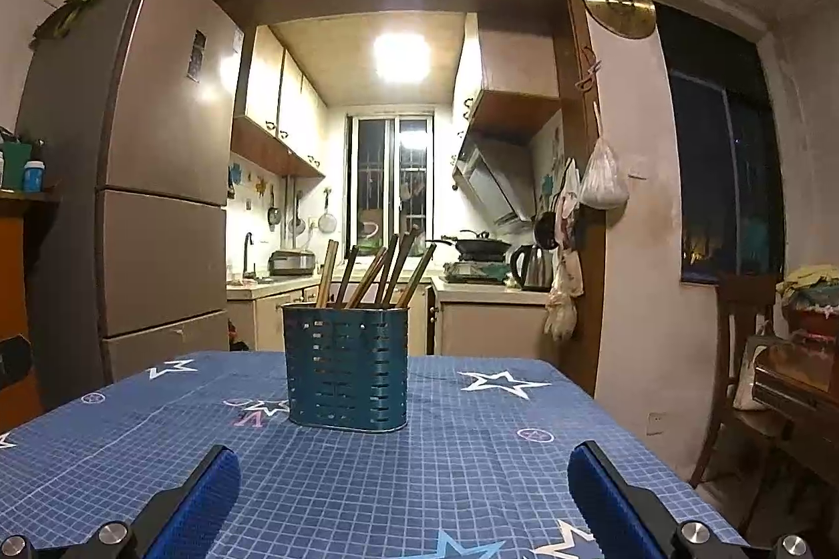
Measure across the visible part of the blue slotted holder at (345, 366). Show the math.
Physical size: about 14.0 cm
Edges: (286, 367), (406, 369)
Size in the image = sqrt((406 - 286)^2 + (369 - 367)^2) = 120 px
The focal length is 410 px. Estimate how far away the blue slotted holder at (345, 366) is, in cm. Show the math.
Distance = focal length * physical size / size in the image = 410 * 14.0 / 120 = 47.8 cm
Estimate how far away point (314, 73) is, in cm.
260.5
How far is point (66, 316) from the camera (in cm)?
78.8
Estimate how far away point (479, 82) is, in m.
1.54
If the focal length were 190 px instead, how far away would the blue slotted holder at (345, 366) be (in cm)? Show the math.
Distance = focal length * physical size / size in the image = 190 * 14.0 / 120 = 22.2 cm
